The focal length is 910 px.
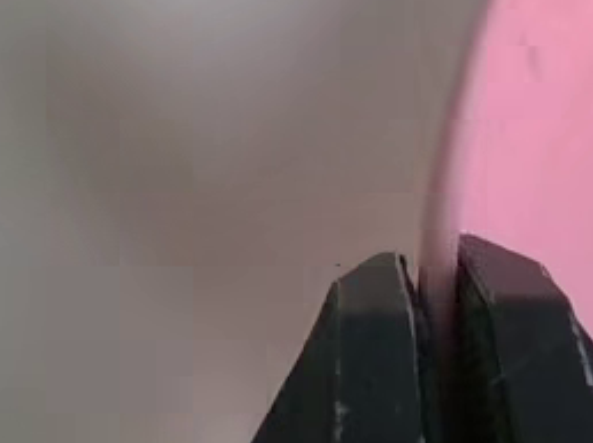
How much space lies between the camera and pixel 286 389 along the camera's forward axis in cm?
7.1

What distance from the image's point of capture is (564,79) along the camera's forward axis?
0.419ft

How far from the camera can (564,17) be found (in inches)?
4.95

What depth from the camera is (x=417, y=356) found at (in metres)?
0.072

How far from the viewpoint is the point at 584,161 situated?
0.421 feet

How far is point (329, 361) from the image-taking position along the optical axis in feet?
0.238
